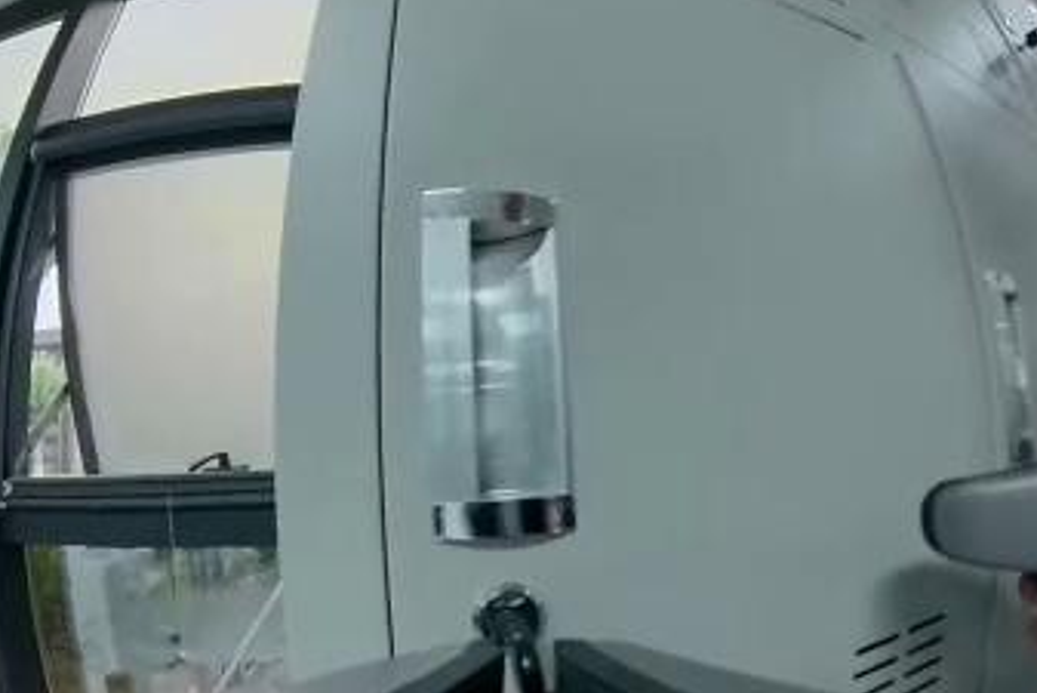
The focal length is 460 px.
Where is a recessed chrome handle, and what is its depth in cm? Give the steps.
Pixel: (487, 368)
Edges: (484, 193), (502, 544)
Size in pixels = √((502 − 484)² + (544 − 193)²) = 351 px
Actual size ≈ 10.6 cm
Distance = focal length × actual size / size in pixels = 460 × 10.6 / 351 = 13.9 cm
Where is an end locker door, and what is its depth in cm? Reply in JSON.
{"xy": [715, 328], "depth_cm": 15.0}
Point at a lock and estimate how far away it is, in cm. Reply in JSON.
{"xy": [506, 617], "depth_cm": 12.3}
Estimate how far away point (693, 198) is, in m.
0.154
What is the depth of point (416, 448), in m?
0.128
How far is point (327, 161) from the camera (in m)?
0.130
